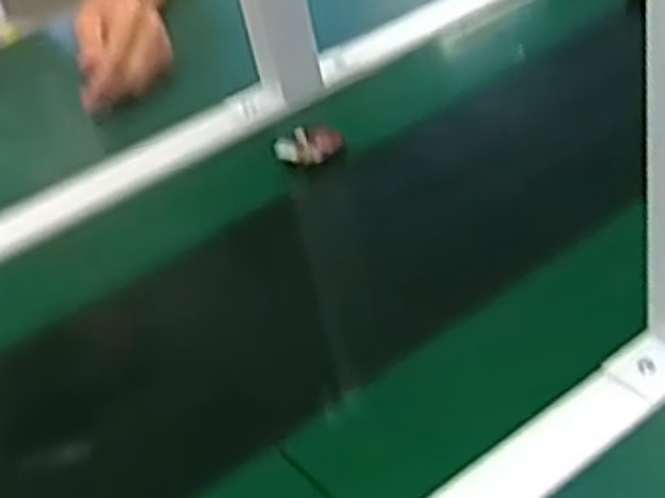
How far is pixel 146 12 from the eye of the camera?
95.1cm

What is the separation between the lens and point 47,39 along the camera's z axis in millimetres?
1138

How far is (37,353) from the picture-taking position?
1.182 metres

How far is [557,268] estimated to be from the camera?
2.307 ft

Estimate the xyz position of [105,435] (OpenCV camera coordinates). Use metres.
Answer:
(-0.240, 0.199, 1.232)

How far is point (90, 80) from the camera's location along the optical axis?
3.047ft

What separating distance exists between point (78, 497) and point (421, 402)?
59.3 centimetres

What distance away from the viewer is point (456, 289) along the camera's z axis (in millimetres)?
1154

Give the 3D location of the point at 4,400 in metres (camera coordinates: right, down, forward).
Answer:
(-0.333, 0.155, 1.189)

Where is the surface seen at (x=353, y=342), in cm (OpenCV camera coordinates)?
(2.4, 9.2, 111.2)

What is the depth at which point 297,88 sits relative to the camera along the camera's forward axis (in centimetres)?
91.0

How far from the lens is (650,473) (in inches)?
22.31

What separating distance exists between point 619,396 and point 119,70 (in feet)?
1.662

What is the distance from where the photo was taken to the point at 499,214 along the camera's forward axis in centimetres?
110.2
